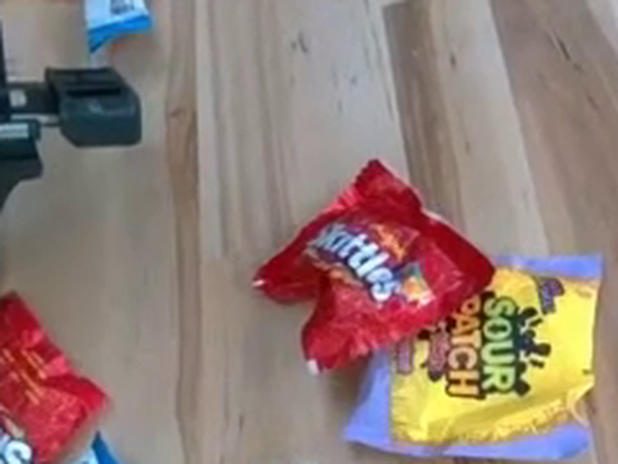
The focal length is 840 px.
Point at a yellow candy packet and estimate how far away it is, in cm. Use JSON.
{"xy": [475, 387], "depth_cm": 27.5}
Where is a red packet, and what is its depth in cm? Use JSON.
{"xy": [1, 408], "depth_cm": 33.9}
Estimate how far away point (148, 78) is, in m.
0.399
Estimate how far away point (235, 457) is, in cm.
30.6
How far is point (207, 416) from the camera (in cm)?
31.6
